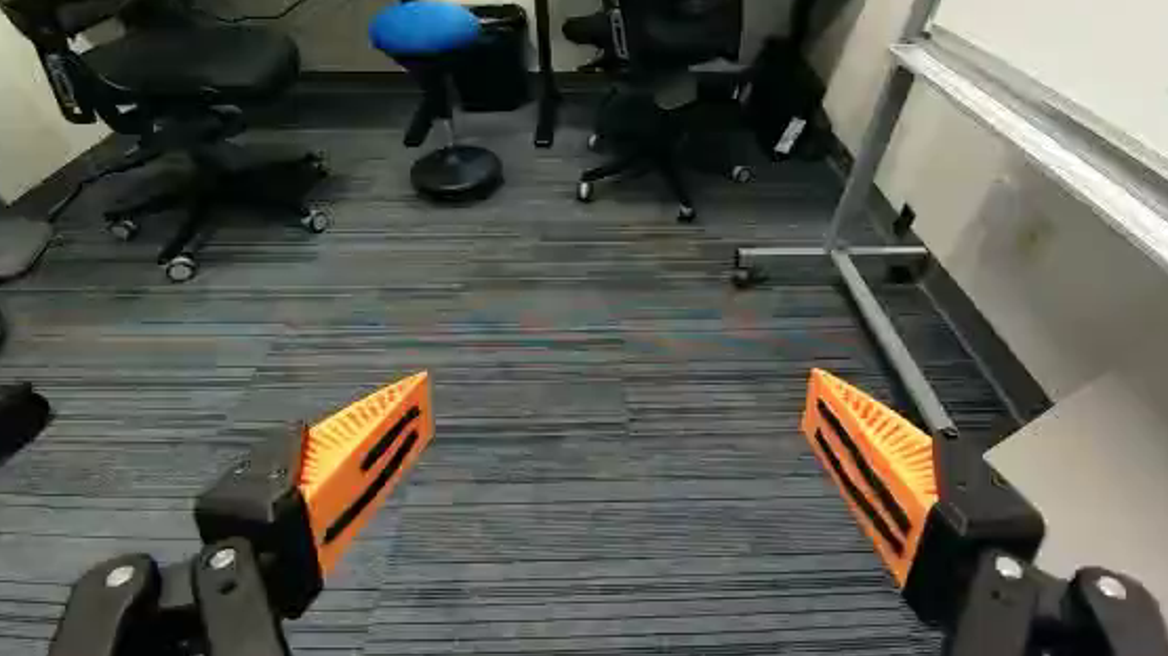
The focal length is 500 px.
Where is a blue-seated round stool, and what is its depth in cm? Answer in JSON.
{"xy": [421, 34], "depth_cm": 137.1}
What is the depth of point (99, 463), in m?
1.019
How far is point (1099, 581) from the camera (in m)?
0.100
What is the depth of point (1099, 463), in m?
0.787
